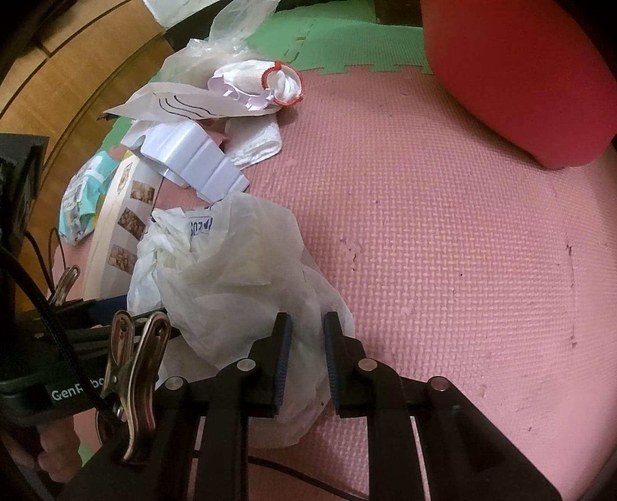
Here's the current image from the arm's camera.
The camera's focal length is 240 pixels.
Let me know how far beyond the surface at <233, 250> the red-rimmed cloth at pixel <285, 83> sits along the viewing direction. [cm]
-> 2.7 centimeters
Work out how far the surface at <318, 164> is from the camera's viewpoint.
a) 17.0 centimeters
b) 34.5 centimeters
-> a
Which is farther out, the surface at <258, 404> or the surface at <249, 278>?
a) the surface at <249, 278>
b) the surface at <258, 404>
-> a
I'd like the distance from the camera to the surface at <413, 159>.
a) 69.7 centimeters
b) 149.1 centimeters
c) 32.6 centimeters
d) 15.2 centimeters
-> d
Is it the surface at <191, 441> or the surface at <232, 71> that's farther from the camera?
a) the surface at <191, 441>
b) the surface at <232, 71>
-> b
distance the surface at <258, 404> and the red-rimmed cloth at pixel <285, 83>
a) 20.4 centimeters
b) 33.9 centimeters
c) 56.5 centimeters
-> a
